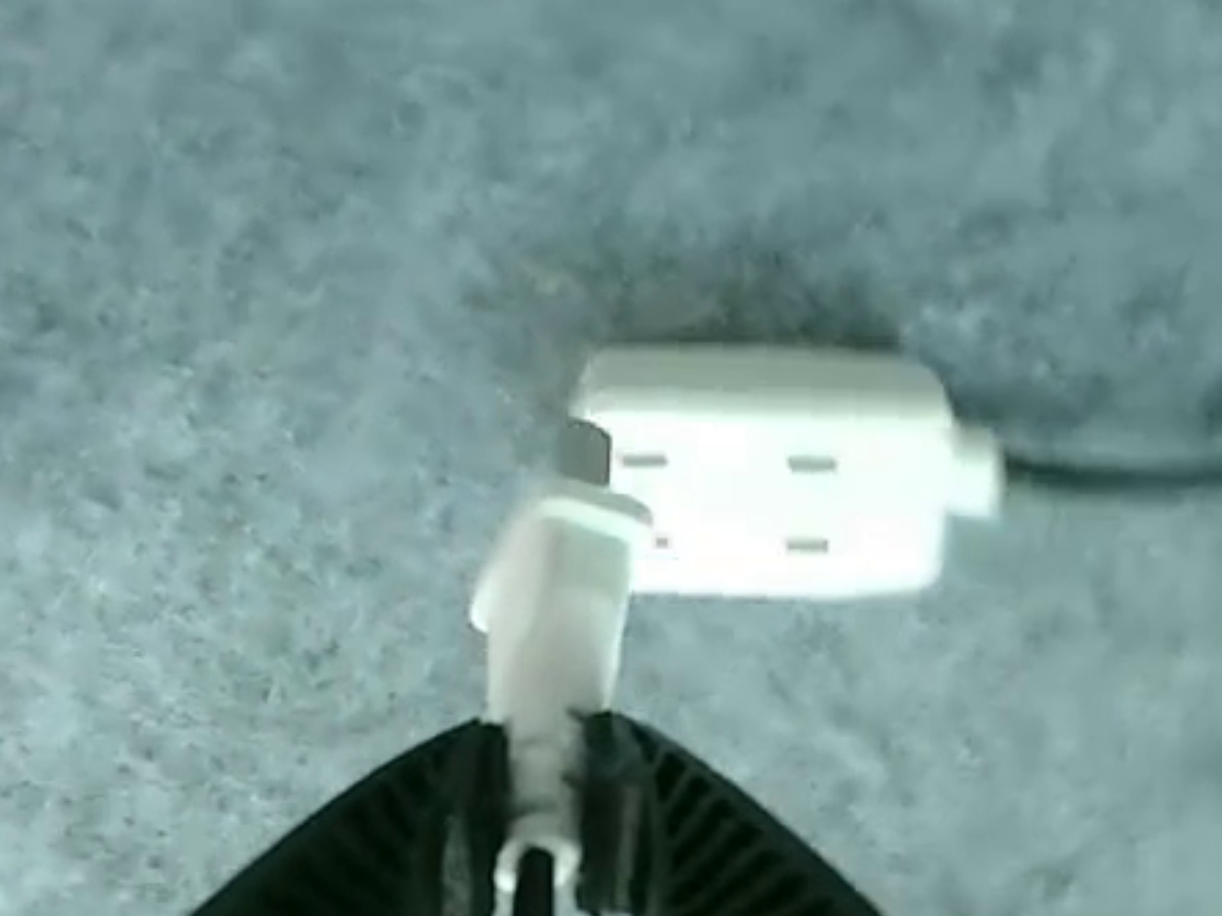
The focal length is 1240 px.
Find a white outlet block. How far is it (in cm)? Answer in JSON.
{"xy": [770, 467], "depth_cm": 16.5}
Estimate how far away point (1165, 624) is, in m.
0.189
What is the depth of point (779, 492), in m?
0.166
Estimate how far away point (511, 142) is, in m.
0.164
